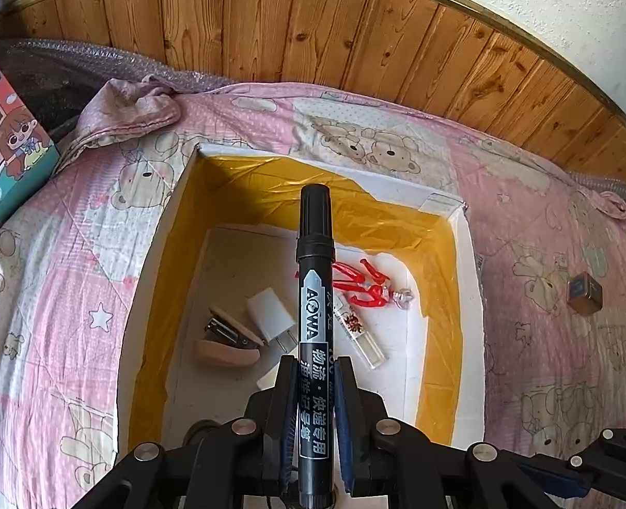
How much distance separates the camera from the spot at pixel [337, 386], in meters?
0.103m
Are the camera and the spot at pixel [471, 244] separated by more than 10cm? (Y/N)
Y
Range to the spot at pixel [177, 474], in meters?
0.060m
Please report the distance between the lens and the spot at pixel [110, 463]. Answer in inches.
7.9in
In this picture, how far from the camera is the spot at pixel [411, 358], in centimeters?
29.5cm
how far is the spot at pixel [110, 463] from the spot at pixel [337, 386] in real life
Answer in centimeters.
26.3cm
